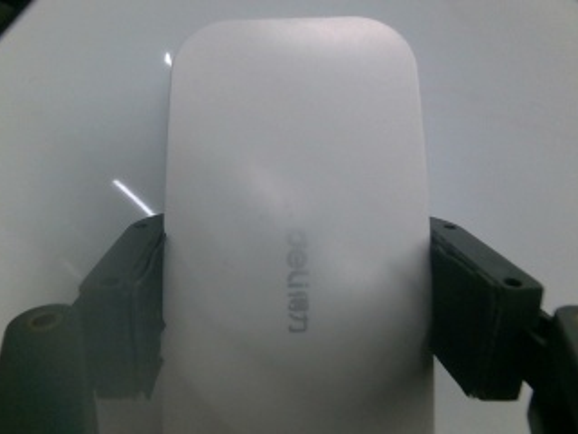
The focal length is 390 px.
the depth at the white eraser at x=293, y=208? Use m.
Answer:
0.088
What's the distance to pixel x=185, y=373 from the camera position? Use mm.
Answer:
83
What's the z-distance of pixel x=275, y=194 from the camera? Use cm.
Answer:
8.8
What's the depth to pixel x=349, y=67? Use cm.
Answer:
9.4
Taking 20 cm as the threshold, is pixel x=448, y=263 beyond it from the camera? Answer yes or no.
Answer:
no
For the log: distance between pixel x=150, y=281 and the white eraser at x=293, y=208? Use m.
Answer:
0.034
